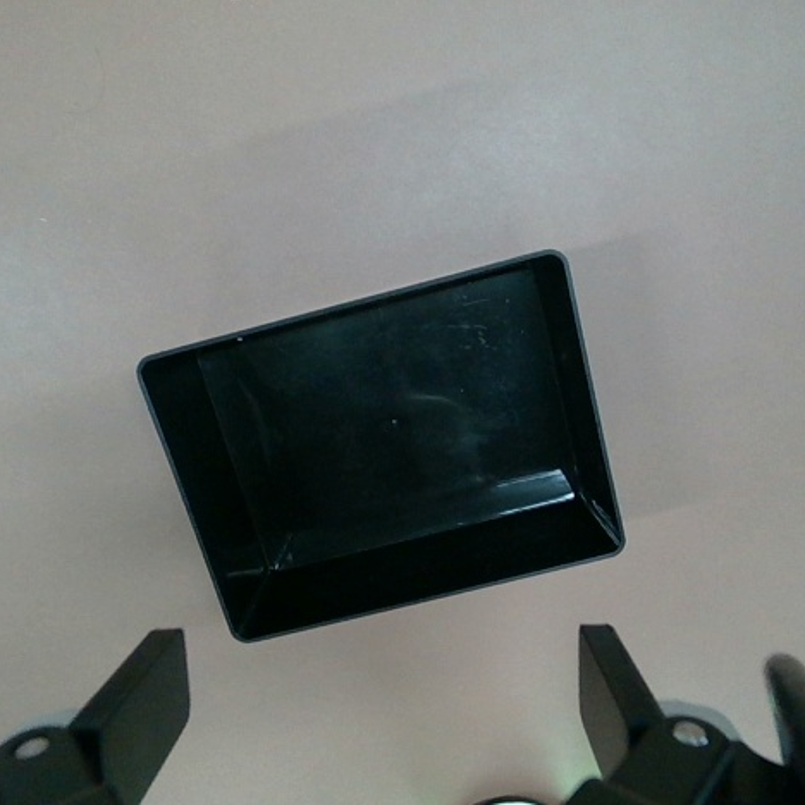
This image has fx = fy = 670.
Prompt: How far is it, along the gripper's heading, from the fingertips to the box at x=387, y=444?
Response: 432 mm

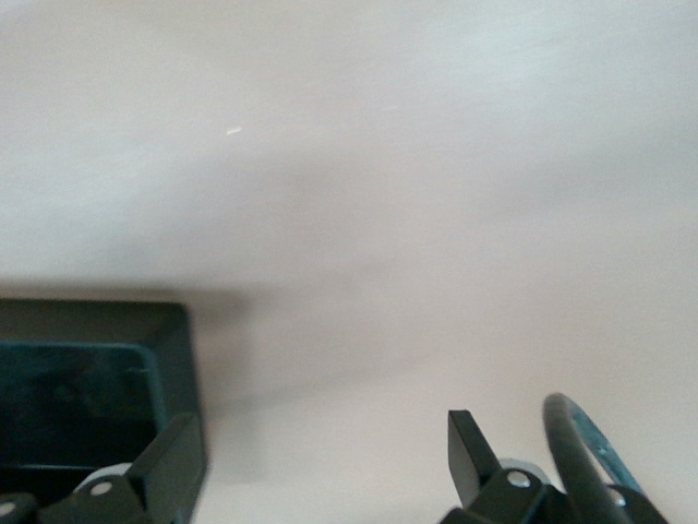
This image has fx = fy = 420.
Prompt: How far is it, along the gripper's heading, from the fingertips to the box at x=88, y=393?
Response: 261 mm

